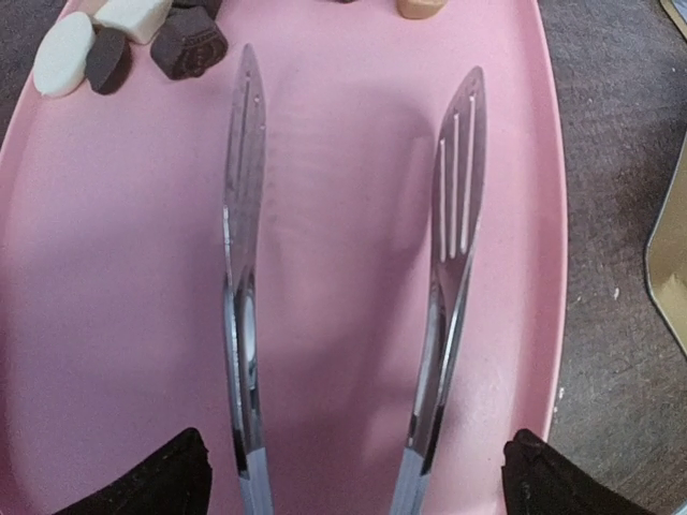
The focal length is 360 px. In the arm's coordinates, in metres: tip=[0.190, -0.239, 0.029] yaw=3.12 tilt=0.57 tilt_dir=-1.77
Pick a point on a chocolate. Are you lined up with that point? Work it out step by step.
Chocolate: at (189, 45)
Going straight down, the gripper lands at: (350, 436)
Gap right in the image ≈ -0.058 m
Gap up in the image ≈ 0.128 m
Image right, in the arm's axes = (cos(yaw), sin(yaw)) = (cos(3.12), sin(3.12)) = (-1.000, 0.022)
Image up, in the arm's axes = (-sin(yaw), cos(yaw)) = (-0.022, -1.000)
Move = gap right × image right + gap up × image up = -0.058 × (-1.000, 0.022) + 0.128 × (-0.022, -1.000) = (0.055, -0.129) m
Goal = tip + move = (0.190, -0.239) + (0.055, -0.129) = (0.245, -0.368) m
Length of the move = √(0.055² + (-0.129)²) = 0.140 m
Lined up (within 0.02 m)? 0.140 ≥ 0.02, so no
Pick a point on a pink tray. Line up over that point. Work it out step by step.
Pink tray: at (113, 258)
Going straight down, the gripper lands at: (350, 436)
Gap right in the image ≈ -0.083 m
Gap up in the image ≈ 0.057 m
Image right, in the arm's axes = (cos(yaw), sin(yaw)) = (cos(3.12), sin(3.12)) = (-1.000, 0.022)
Image up, in the arm's axes = (-sin(yaw), cos(yaw)) = (-0.022, -1.000)
Move = gap right × image right + gap up × image up = -0.083 × (-1.000, 0.022) + 0.057 × (-0.022, -1.000) = (0.082, -0.059) m
Goal = tip + move = (0.190, -0.239) + (0.082, -0.059) = (0.272, -0.298) m
Length of the move = √(0.082² + (-0.059)²) = 0.101 m
Lined up before the move (within 0.02 m)? 0.101 ≥ 0.02, so no
